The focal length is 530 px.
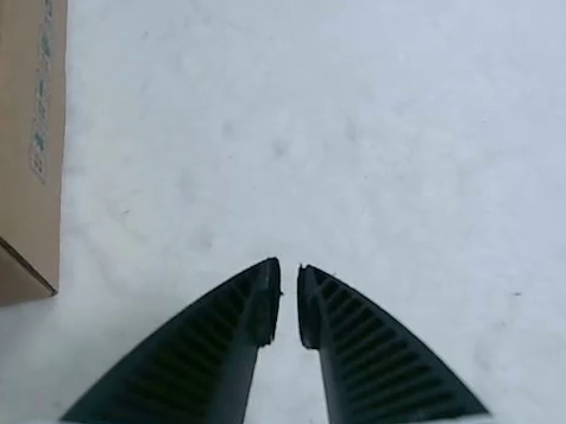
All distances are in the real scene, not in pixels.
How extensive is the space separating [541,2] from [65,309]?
0.788 feet

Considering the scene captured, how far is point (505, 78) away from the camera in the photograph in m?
0.224

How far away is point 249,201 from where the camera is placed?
7.69 inches

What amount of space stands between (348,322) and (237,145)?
0.363 feet

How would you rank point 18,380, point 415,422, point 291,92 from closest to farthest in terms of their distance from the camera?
point 415,422 → point 18,380 → point 291,92

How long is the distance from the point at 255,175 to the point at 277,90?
41mm

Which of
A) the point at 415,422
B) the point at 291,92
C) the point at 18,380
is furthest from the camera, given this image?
the point at 291,92

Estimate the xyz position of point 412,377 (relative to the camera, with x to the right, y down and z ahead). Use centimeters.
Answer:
(2.3, 2.9, 9.4)

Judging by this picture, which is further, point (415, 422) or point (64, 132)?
point (64, 132)

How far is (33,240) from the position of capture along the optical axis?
0.534ft

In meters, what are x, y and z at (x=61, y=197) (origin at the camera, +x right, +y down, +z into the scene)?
(-0.078, -0.005, 0.194)

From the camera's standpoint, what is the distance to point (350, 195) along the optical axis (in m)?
0.197

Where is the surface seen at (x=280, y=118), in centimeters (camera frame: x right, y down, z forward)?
(-0.1, -3.7, 21.2)

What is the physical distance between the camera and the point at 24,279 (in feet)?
0.529

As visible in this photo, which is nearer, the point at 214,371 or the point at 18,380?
the point at 214,371

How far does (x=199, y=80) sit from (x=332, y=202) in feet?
0.250

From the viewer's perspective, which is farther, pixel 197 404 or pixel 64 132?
pixel 64 132

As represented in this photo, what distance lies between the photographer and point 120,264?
18.4cm

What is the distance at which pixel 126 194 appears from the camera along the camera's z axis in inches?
7.71

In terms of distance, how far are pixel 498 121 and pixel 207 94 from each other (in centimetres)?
11.9

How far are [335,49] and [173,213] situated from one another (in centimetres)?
10.0

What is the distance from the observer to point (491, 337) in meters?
0.175

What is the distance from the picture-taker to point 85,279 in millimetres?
181
